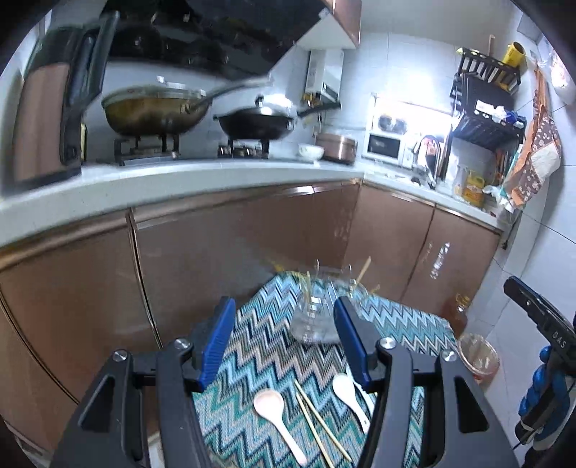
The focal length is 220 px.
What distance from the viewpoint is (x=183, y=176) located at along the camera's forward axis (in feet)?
1.022

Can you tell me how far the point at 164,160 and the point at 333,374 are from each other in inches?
22.05

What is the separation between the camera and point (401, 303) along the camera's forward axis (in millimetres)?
1210

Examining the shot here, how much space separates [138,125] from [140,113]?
3.6 cm

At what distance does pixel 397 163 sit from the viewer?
4.743ft

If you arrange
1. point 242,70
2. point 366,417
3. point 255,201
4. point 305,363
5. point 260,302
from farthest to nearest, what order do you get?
point 242,70 → point 260,302 → point 255,201 → point 305,363 → point 366,417

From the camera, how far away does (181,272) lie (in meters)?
0.375

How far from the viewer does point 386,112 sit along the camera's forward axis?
1.382 meters

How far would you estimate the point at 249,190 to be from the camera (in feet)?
1.492

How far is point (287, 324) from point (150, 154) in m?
0.554

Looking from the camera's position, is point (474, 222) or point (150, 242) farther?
point (474, 222)

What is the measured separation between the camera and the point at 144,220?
28.1 cm

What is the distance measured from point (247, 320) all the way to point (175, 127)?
51.8 cm

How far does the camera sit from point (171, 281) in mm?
362

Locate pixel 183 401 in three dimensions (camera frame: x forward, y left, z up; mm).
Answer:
(51, 32, -50)

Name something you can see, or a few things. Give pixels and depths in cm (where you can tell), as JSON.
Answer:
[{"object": "tabletop", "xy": [259, 346], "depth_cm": 43.1}, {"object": "clear glass holder", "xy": [313, 320]}]

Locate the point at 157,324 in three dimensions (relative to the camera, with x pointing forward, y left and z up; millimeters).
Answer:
(359, 248, -160)

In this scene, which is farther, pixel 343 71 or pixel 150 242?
pixel 343 71
